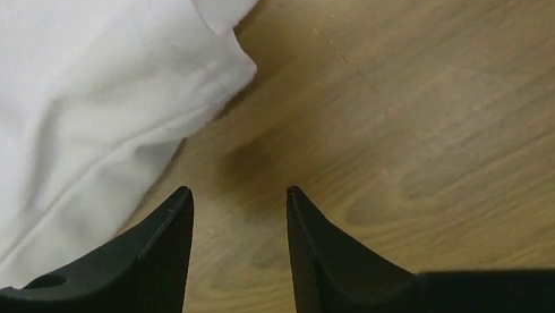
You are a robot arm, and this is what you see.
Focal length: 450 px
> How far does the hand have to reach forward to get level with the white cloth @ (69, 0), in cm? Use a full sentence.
Along the gripper's pointing direction, the white cloth @ (69, 0) lies ahead of the fingertips by 6 centimeters.
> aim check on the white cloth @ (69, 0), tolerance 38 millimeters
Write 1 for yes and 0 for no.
0
